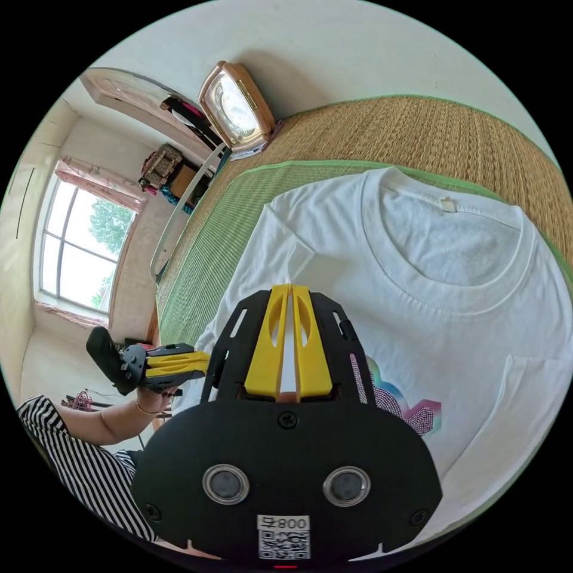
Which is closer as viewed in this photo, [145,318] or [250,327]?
[250,327]

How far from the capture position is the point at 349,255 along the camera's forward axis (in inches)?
6.51

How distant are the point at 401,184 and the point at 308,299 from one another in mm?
170

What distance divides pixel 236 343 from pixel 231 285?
216 millimetres

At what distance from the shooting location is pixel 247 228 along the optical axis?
0.315m

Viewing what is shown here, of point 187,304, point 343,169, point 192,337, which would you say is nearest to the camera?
point 343,169

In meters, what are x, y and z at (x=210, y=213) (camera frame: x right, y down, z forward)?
(-0.255, -0.263, 0.505)

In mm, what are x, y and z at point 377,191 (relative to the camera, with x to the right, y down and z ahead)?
(103, -110, 152)

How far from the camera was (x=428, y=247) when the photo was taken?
0.114m

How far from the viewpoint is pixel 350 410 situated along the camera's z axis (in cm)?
4.6

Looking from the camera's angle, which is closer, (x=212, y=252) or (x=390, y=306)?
(x=390, y=306)

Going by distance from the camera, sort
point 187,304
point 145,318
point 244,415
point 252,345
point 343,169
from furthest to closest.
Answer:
1. point 145,318
2. point 187,304
3. point 343,169
4. point 252,345
5. point 244,415

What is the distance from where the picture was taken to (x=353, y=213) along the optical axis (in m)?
0.171

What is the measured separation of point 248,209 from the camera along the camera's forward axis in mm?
340

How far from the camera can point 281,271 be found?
0.713ft

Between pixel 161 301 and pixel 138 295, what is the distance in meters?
2.686

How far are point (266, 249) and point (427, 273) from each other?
8.06 inches

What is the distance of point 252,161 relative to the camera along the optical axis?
1.444 feet

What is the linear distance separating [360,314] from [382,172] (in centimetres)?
16.6

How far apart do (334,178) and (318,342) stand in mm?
223

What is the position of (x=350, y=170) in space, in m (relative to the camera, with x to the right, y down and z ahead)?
(0.092, -0.169, 0.191)

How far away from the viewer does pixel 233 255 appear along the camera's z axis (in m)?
0.321
